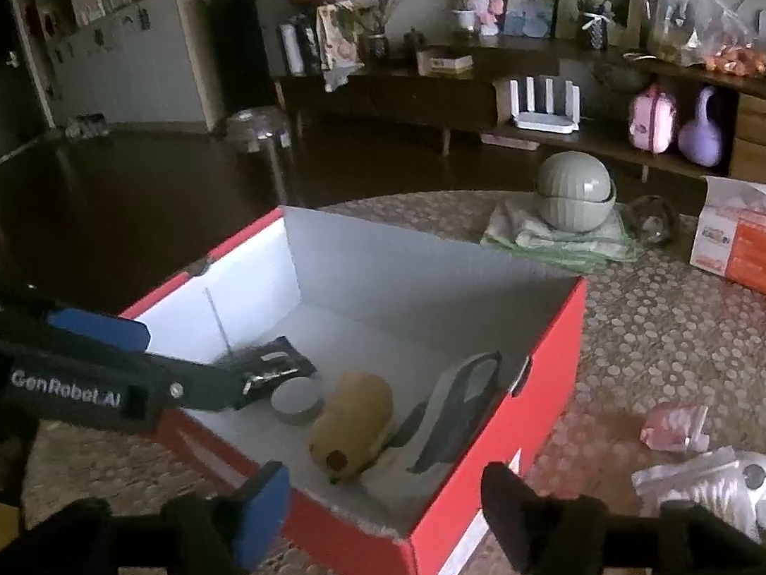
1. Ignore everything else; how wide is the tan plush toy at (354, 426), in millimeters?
Close to 46 millimeters.
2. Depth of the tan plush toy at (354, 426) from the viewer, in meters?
Maybe 0.336 meters.
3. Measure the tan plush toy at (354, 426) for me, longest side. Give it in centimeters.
Around 7.4 centimeters, longest side.
